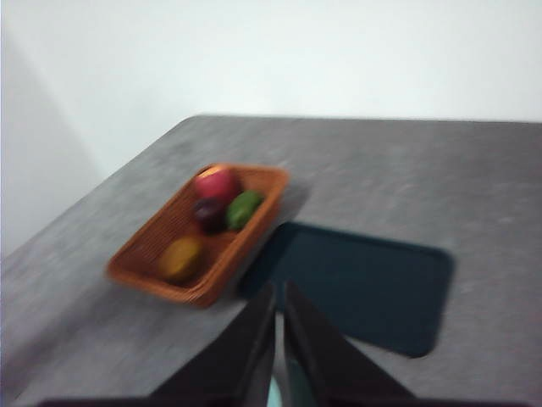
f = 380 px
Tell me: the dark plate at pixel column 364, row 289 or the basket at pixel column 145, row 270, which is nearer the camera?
dark plate
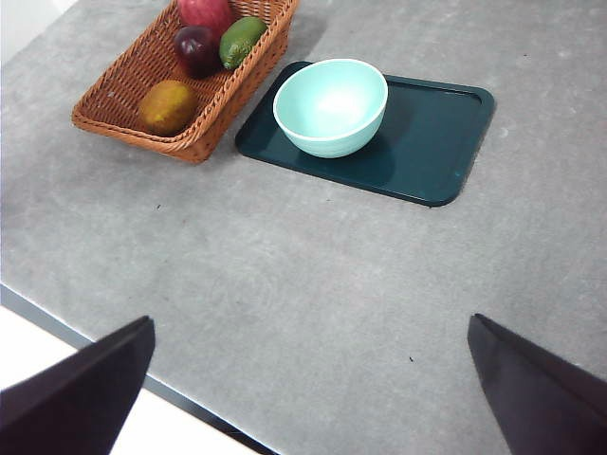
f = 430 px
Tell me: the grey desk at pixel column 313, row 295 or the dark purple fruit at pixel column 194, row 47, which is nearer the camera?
grey desk
